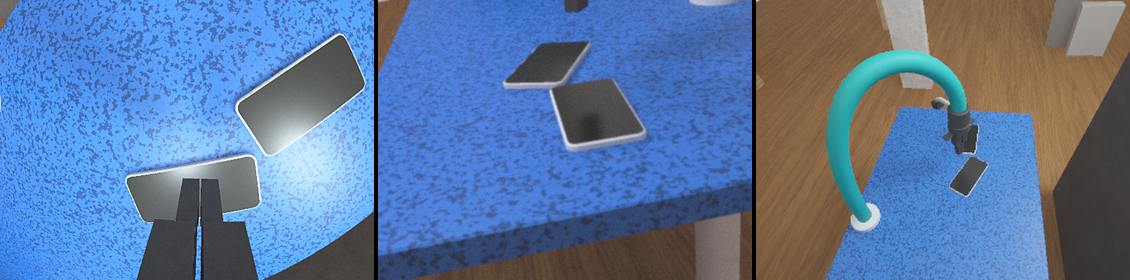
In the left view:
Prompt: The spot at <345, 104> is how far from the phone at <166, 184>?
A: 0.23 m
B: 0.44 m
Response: A

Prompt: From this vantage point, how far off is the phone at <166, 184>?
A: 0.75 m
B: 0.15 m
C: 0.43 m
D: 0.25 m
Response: D

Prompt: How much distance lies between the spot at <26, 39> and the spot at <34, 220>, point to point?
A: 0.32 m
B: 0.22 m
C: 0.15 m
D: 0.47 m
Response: A

